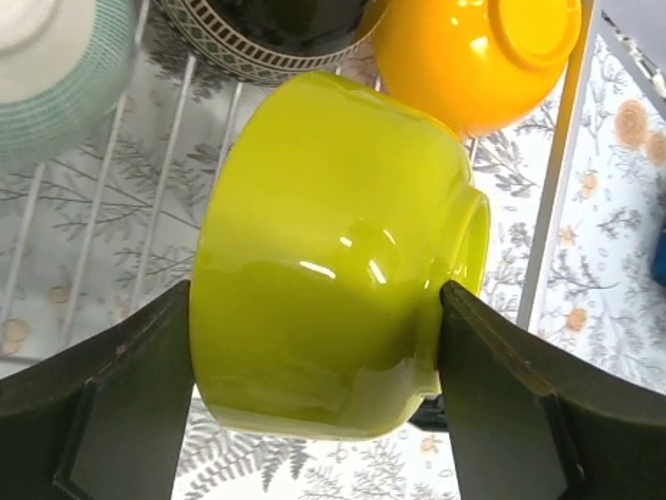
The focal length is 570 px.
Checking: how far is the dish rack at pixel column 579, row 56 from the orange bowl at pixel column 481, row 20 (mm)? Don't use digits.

Sixty-eight millimetres.

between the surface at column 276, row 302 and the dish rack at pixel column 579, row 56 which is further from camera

The dish rack at pixel column 579, row 56.

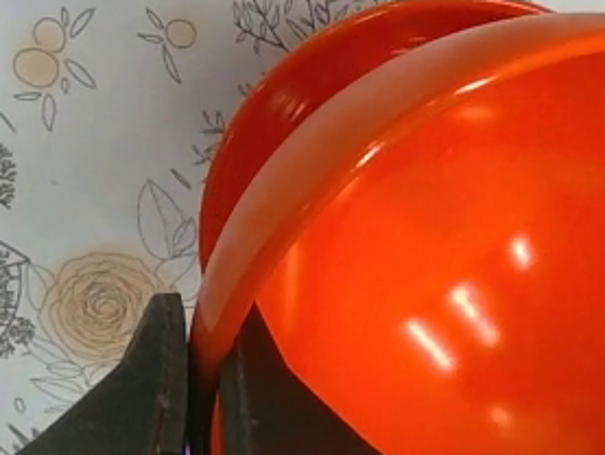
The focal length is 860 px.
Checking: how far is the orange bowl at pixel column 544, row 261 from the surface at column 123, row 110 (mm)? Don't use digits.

One hundred twenty-five millimetres.

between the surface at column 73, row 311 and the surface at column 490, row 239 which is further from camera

The surface at column 73, row 311.

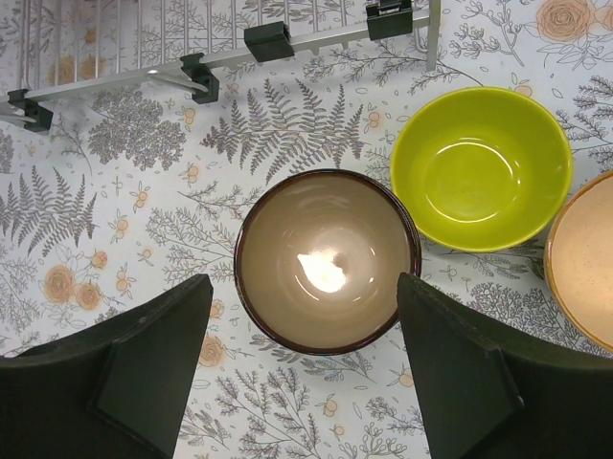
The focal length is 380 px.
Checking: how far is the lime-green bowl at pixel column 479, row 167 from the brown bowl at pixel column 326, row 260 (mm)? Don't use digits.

One hundred thirty-seven millimetres.

